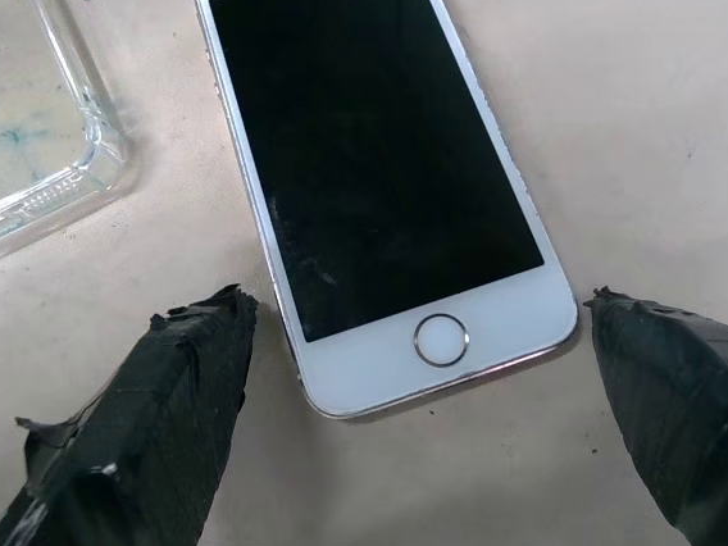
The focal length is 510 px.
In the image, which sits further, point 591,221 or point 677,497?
point 591,221

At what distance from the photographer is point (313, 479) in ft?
0.315

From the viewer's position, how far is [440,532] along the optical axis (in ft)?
0.303

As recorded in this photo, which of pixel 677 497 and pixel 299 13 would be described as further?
pixel 299 13

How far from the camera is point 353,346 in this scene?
0.312ft

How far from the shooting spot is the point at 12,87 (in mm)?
127

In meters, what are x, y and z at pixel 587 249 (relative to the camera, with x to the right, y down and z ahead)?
(0.048, -0.005, 0.107)

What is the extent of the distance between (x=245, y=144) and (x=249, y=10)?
37 millimetres

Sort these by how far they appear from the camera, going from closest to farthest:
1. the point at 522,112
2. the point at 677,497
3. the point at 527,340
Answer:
the point at 677,497, the point at 527,340, the point at 522,112

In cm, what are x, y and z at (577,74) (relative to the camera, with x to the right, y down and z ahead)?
(5.1, -4.7, 11.9)

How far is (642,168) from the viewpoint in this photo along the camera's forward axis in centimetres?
11.2

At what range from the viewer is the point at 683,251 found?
4.17 inches

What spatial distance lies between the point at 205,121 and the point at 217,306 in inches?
2.29

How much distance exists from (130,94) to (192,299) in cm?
5.7

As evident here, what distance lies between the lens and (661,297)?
103 millimetres

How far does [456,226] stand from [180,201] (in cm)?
6.4

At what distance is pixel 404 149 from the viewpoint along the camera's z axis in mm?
108

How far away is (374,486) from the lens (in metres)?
0.096

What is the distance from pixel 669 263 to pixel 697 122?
0.119ft

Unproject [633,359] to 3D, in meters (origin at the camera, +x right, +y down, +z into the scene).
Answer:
(0.043, 0.014, 0.080)

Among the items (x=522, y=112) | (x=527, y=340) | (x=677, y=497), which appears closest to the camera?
(x=677, y=497)

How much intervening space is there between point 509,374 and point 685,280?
4.3 cm
